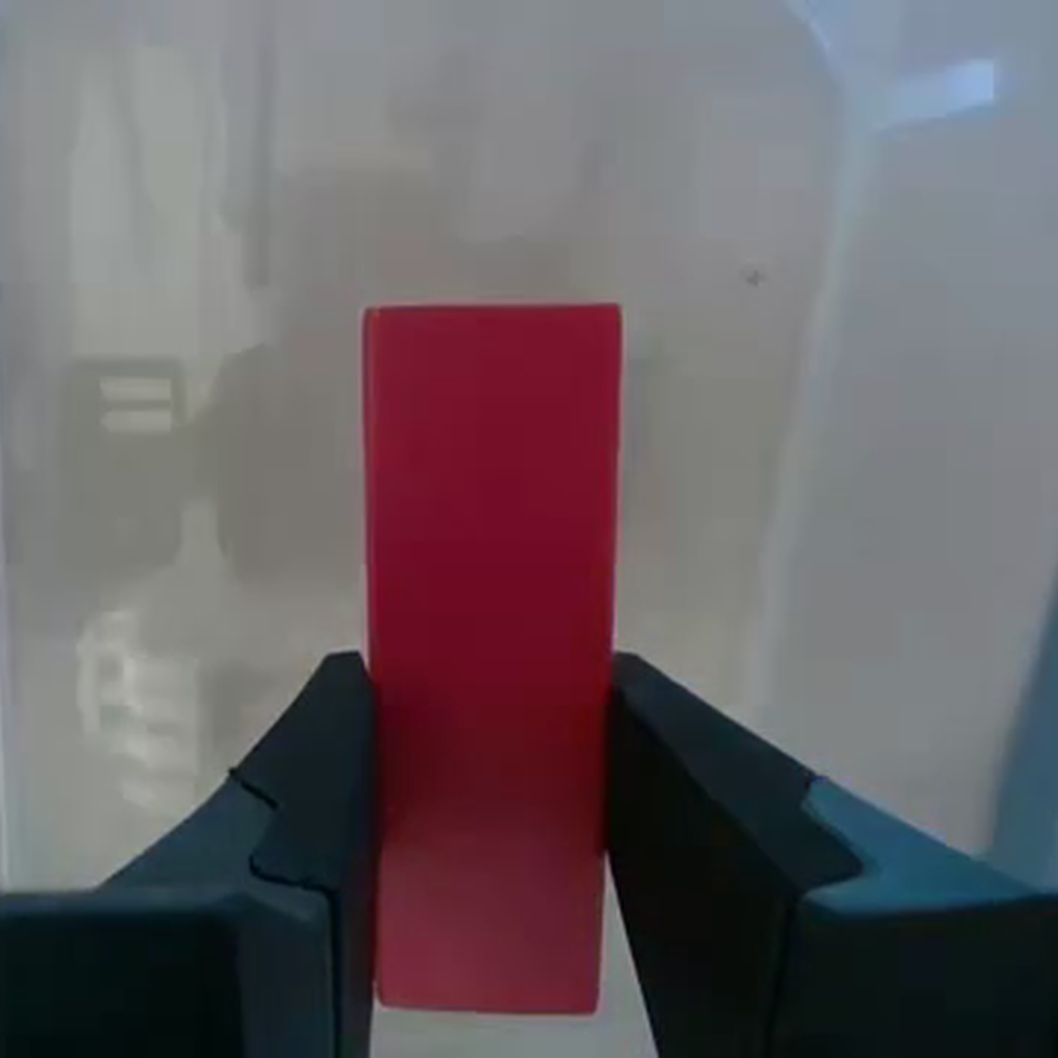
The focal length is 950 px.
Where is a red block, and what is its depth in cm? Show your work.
Pixel: (489, 377)
Edges: (368, 659), (609, 659)
Apparent size = 609 − 368 = 241 px
True size ≈ 2.4 cm
Distance from the camera = focal length × true size / apparent size = 950 × 2.4 / 241 = 9.5 cm
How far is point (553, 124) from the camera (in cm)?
14.2
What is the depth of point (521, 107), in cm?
14.1
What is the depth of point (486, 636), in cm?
9.6
